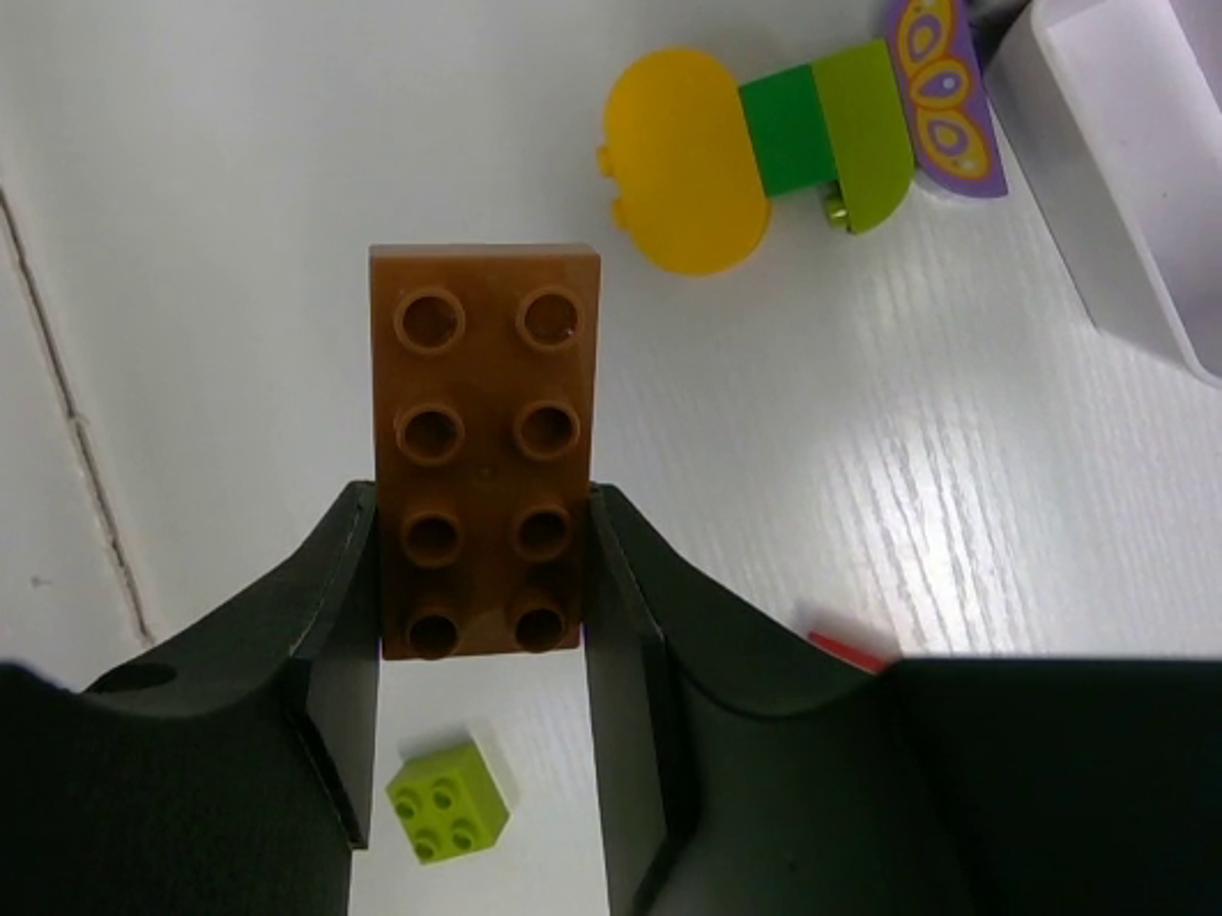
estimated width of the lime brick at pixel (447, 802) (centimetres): 3.5
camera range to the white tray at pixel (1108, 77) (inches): 9.4
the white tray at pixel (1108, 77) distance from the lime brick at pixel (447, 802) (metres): 0.305
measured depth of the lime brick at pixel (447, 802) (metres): 0.321
